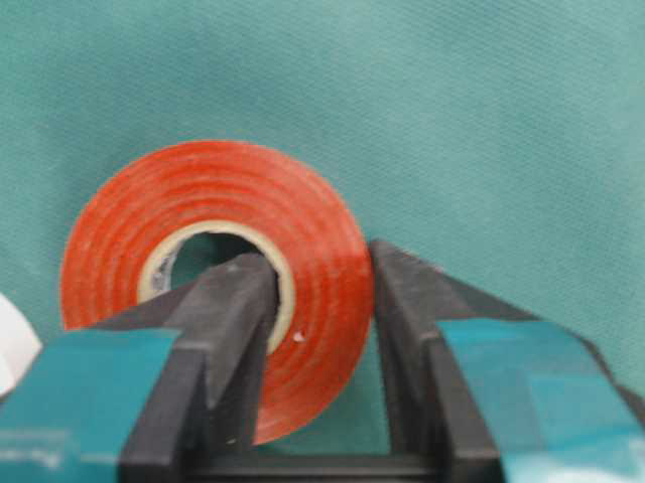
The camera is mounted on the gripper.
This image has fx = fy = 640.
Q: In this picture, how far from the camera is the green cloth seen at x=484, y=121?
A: approx. 164 mm
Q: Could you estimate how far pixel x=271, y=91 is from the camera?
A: approx. 165 mm
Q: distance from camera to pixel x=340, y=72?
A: approx. 164 mm
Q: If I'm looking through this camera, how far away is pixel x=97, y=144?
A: approx. 168 mm
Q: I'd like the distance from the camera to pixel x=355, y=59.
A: approx. 163 mm
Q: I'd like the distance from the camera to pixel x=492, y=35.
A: approx. 162 mm
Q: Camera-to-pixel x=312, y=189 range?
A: approx. 143 mm
